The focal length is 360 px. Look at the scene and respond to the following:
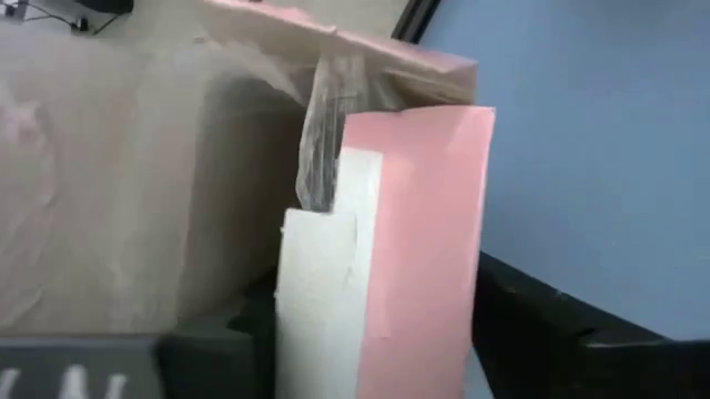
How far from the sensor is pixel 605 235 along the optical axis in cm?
27.9

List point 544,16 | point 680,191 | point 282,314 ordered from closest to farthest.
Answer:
point 282,314 → point 680,191 → point 544,16

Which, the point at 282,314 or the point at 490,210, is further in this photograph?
the point at 490,210

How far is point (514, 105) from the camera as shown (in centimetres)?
30.6

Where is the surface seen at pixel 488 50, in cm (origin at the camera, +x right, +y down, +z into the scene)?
(11.5, -13.5, 31.5)

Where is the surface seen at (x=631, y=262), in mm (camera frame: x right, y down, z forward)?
(209, 45, 271)

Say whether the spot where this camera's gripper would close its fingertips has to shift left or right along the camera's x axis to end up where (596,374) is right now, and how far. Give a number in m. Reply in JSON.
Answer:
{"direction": "right", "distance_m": 0.025}

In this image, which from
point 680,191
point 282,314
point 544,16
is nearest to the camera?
point 282,314

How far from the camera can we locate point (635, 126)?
0.271m

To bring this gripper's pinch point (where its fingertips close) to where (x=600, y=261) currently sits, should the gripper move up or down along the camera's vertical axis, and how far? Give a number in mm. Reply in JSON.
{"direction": "down", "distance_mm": 27}

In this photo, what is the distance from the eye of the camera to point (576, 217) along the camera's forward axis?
0.941ft

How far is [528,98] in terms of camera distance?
30.2 cm

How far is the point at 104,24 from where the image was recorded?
6.348 ft

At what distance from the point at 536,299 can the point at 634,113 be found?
28.1 centimetres

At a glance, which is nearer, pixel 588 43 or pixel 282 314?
pixel 282 314

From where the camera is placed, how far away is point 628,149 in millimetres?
273

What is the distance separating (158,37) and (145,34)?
0.098m

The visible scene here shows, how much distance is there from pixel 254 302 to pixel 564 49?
32.6 centimetres

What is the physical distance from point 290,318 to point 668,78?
0.333 m

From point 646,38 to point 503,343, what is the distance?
0.309m

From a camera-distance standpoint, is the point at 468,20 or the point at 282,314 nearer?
the point at 282,314

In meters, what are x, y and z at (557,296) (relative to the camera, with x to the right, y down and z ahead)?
(0.040, 0.019, 0.071)

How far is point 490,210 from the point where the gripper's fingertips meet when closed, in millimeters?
230

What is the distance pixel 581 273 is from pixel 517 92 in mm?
158

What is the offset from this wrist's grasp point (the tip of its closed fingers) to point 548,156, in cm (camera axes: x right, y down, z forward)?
(14.7, -5.7, 18.6)

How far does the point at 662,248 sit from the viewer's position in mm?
264

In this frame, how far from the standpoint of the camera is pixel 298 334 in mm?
65
